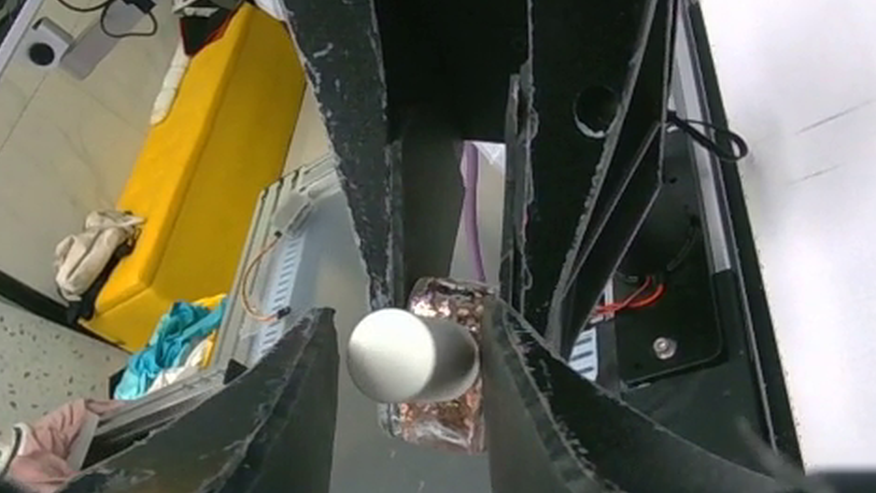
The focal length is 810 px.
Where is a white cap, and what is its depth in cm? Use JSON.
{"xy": [408, 352], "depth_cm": 13.0}
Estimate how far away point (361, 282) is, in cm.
77.9
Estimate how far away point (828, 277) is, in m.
0.463
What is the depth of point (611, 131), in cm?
14.5
